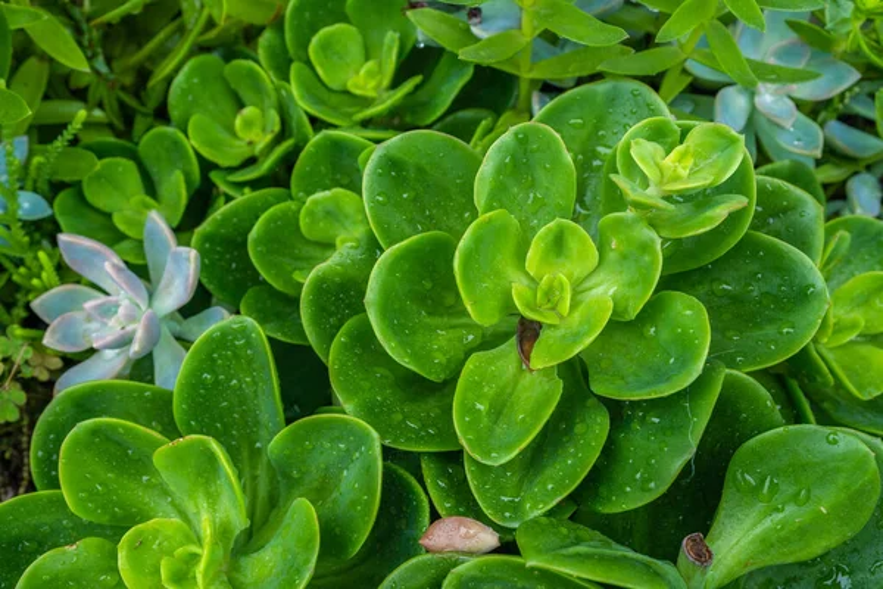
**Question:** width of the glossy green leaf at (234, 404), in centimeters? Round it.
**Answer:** 3

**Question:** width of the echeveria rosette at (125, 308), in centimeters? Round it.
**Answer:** 6

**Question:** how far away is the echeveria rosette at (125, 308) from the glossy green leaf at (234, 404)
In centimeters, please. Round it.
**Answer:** 8

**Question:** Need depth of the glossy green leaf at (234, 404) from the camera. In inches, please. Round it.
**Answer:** 18

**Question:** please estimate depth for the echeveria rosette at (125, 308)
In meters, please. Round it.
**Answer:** 0.51

